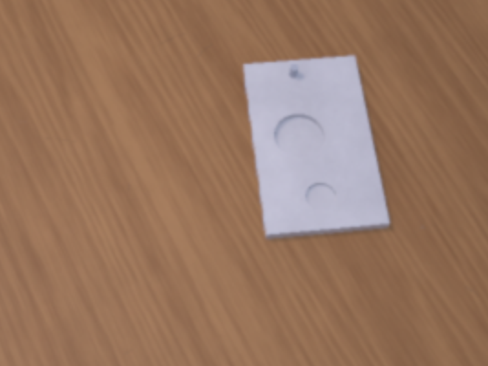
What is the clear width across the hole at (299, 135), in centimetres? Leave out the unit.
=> 4
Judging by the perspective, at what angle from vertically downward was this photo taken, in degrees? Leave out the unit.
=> 26
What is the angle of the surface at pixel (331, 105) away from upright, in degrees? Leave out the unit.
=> 90
